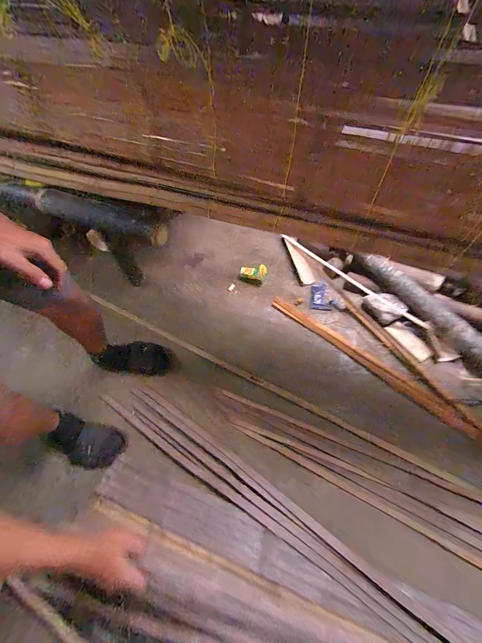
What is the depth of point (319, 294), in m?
1.084
